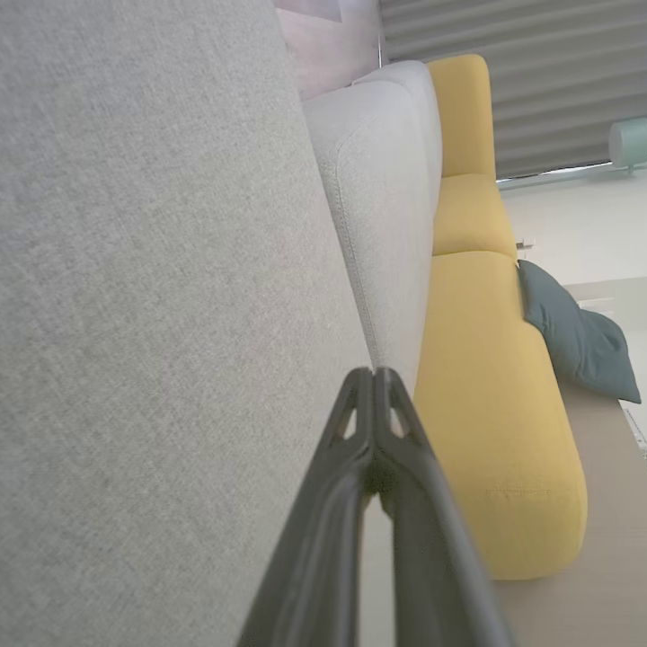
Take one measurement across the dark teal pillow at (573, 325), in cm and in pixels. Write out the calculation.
Real span ≈ 46.3 cm
Edge pixels: (542, 269), (614, 398)
Span in pixels = √((614 − 542)² + (398 − 269)²) = 148 px
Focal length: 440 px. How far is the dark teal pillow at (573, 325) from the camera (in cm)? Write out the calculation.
Distance from the camera = focal length × real span ÷ span in pixels = 440 × 46.3 ÷ 148 = 137.6 cm
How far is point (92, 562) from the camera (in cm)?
13.8
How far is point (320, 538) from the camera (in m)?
0.062
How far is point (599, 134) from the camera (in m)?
3.256
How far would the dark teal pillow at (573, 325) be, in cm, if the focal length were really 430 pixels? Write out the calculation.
Distance from the camera = focal length × real span ÷ span in pixels = 430 × 46.3 ÷ 148 = 134.5 cm
